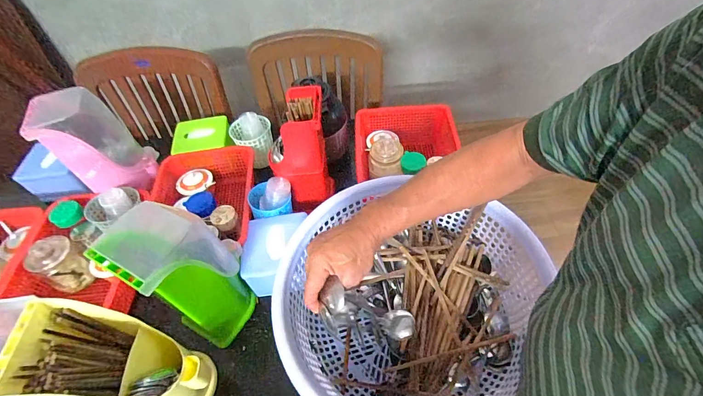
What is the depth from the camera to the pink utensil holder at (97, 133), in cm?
74.5
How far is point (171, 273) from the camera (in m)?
0.525
